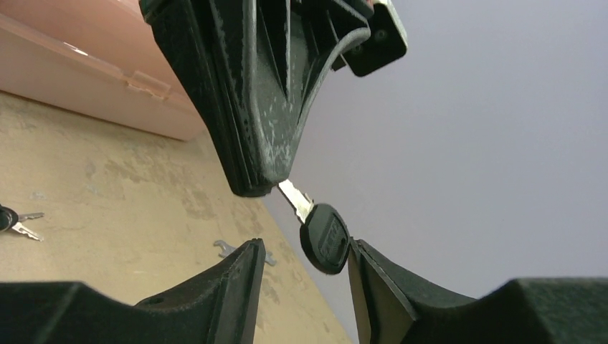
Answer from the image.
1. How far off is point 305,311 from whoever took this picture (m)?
About 0.669 metres.
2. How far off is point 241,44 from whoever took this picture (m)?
About 0.099 metres.
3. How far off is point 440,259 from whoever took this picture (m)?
About 0.683 metres.
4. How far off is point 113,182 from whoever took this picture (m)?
About 0.483 metres.
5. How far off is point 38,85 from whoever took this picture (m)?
About 0.436 metres.
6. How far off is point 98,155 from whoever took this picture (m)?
About 0.494 metres.
